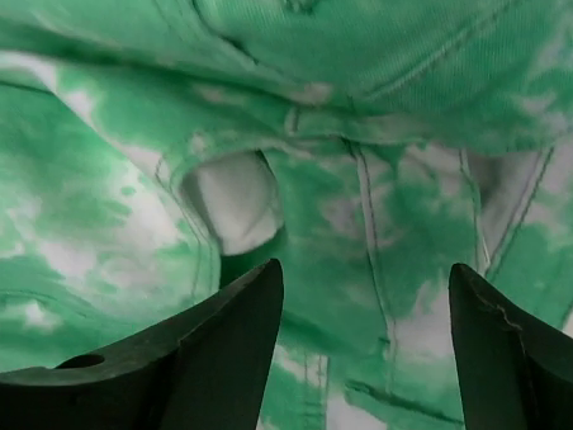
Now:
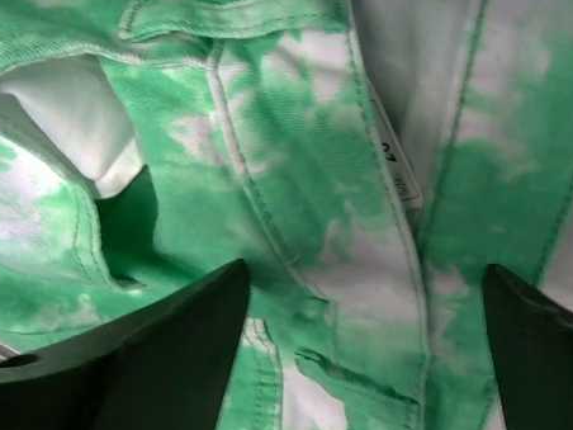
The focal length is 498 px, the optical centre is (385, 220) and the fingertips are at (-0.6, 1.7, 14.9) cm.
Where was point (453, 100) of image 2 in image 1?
[527, 196]
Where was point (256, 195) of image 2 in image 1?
[377, 263]
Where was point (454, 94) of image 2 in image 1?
[528, 192]
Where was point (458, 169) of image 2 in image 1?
[520, 242]
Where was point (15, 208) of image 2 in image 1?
[134, 260]
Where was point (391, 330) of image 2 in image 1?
[447, 365]
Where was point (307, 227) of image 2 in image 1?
[407, 286]
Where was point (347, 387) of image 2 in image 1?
[401, 412]
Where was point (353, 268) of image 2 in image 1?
[431, 317]
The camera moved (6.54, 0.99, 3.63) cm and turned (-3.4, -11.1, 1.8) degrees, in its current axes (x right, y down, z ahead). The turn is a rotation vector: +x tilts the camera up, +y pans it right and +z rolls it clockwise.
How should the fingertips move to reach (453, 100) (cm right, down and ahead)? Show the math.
Same point in image 1: (527, 196)
Lens distortion: small
With the camera's turn undone = (527, 196) rotated by (3.4, 11.1, -1.8) degrees = (639, 157)
Shift in x = 639 − 453 = 186 px
Pixels from centre = 639 − 385 = 254 px
Depth = (focal length × move right − pixels from centre × move ahead) ÷ shift = (498 × 6.54 − 254 × 3.63) ÷ 186 = (3256.92 − 922.02) ÷ 186 = 2334.9 ÷ 186 = 12.6 cm
Right of the camera = (x − centre x) × depth ÷ focal length = (453 − 385) × 12.6 ÷ 498 = 1.7 cm
Down from the camera = (y − centre y) × depth ÷ focal length = (100 − 220) × 12.6 ÷ 498 = -3.0 cm
Offset = (right, down, depth) − fingertips = (1.7, -3.0, 12.6) − (-0.6, 1.7, 14.9) = (2.3, -4.7, -2.3) cm
If I closed now, would that point be between the fingertips? no
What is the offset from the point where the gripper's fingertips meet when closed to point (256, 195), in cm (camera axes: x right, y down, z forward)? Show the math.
Same point in image 1: (377, 263)
Lens distortion: small
With the camera's turn undone = (377, 263) rotated by (3.4, 11.1, -1.8) degrees = (475, 232)
Shift in x = 475 − 256 = 219 px
Pixels from centre = 475 − 385 = 90 px
Depth = (focal length × move right − pixels from centre × move ahead) ÷ shift = (498 × 6.54 − 90 × 3.63) ÷ 219 = (3256.92 − 326.7) ÷ 219 = 2930.22 ÷ 219 = 13.4 cm
Right of the camera = (x − centre x) × depth ÷ focal length = (256 − 385) × 13.4 ÷ 498 = -3.5 cm
Down from the camera = (y − centre y) × depth ÷ focal length = (195 − 220) × 13.4 ÷ 498 = -0.7 cm
Offset = (right, down, depth) − fingertips = (-3.5, -0.7, 13.4) − (-0.6, 1.7, 14.9) = (-2.9, -2.4, -1.5) cm
If I closed now, would that point be between the fingertips? no
